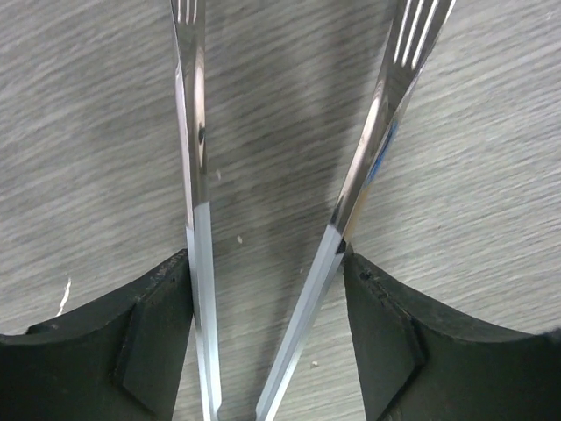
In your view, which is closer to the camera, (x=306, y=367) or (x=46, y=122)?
(x=46, y=122)

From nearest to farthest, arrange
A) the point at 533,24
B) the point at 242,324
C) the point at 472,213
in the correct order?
the point at 533,24, the point at 472,213, the point at 242,324

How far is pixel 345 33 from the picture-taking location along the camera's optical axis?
0.120 metres

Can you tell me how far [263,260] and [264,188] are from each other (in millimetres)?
31

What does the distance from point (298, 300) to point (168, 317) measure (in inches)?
2.47

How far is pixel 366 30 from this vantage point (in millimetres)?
120

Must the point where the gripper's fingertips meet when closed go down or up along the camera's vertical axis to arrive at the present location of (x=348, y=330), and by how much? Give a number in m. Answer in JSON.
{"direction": "down", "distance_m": 0.034}

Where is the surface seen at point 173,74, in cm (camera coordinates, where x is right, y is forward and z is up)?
(-3.5, 12.6, 4.5)

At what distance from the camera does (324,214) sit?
5.69 inches

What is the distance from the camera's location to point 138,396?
3.48 inches

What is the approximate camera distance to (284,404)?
18.4cm

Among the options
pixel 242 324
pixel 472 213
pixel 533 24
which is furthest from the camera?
pixel 242 324

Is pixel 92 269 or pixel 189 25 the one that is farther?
pixel 92 269

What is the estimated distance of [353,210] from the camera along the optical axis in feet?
0.470

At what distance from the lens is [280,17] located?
11.9cm

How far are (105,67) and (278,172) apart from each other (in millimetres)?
68

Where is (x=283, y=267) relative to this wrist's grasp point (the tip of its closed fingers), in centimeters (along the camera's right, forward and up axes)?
(0.6, 0.4, -0.4)

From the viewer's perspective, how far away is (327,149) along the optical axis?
13.5 cm

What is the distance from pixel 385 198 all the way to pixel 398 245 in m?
0.021

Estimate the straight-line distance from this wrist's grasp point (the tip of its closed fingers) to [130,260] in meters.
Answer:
0.057

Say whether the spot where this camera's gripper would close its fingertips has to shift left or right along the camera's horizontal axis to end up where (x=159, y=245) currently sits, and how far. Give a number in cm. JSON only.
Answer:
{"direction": "left", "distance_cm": 4.4}

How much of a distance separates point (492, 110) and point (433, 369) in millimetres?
98

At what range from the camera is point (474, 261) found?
152 mm

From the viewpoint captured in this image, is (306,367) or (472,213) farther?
(306,367)

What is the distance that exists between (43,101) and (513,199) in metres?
0.173

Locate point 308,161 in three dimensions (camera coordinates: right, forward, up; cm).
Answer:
(1.0, 13.7, 1.7)

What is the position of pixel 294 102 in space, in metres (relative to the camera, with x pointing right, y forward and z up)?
(0.005, 0.129, 0.037)
